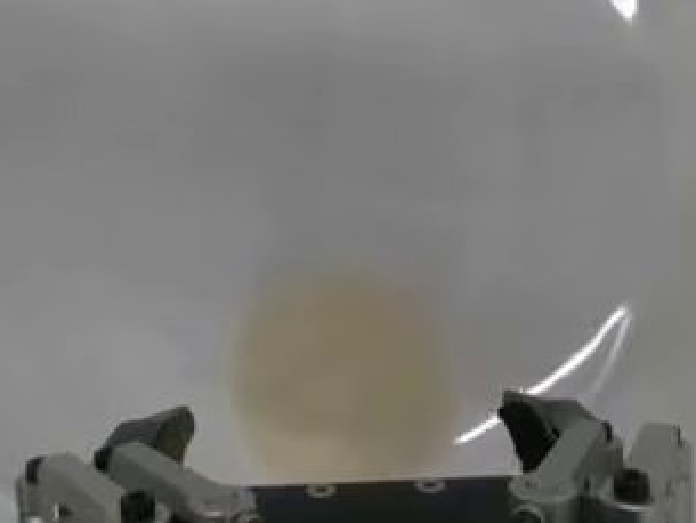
(1) In the actual world, the spot at (370, 67) is how far from the spot at (149, 364) (centimetres)?
Solution: approximately 15.0 cm
(2) What is the distance between the camera and the spot at (122, 227) (centimetres)?
Solution: approximately 28.7 cm
(3) How far does the camera sit from the spot at (642, 316) (centimetres)?
Solution: approximately 34.6 cm
(4) Report the depth value at the spot at (400, 115). [centimetres]
Solution: approximately 31.5 cm
(5) What is the distance between the camera and the spot at (370, 67) (centimetres)?
Solution: approximately 31.1 cm
(6) Judge whether the spot at (149, 364) lies more than 60 cm away from the camera. True or false?
Solution: false
